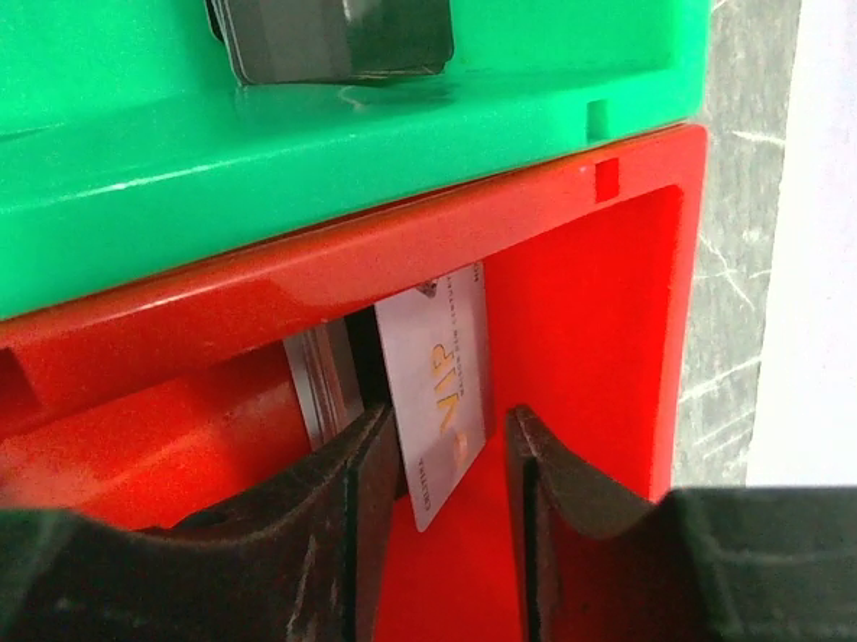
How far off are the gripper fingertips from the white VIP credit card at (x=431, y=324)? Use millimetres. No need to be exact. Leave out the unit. 23
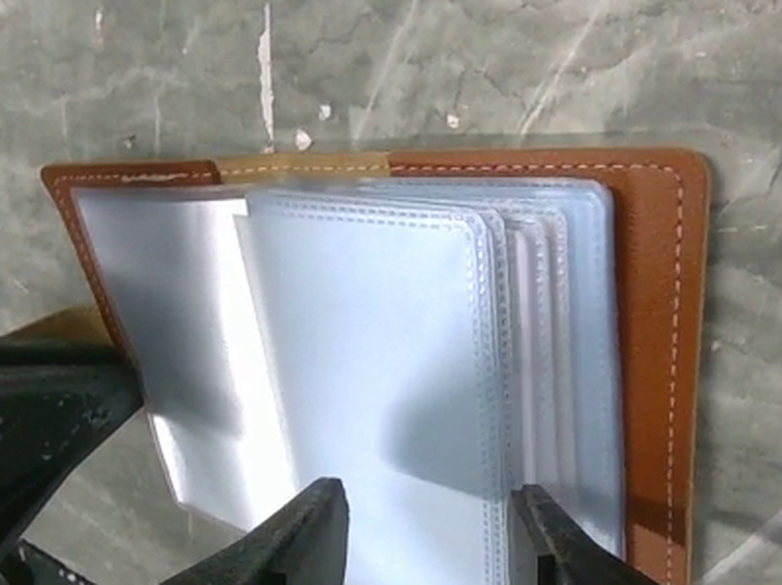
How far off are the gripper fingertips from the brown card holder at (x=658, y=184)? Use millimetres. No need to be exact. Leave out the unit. 68
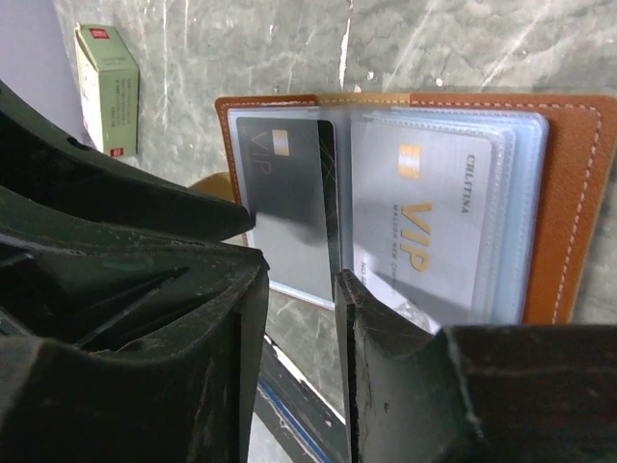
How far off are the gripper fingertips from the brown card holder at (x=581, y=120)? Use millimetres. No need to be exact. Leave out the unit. 99
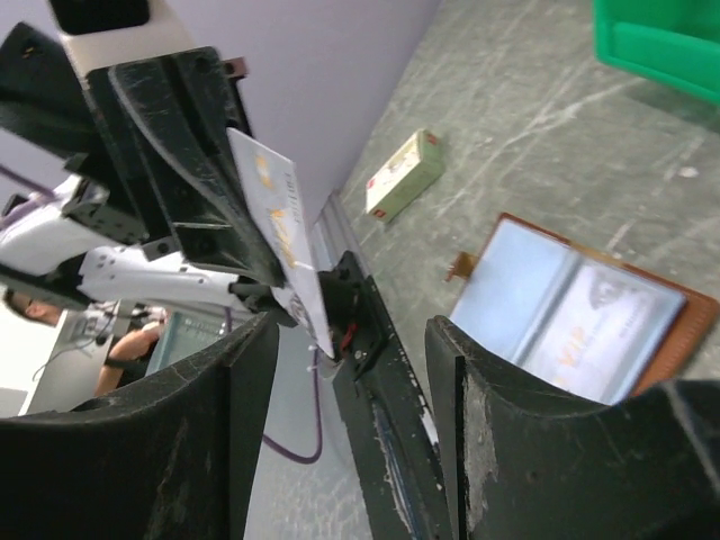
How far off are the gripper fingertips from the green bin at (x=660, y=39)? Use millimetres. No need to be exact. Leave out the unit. 238
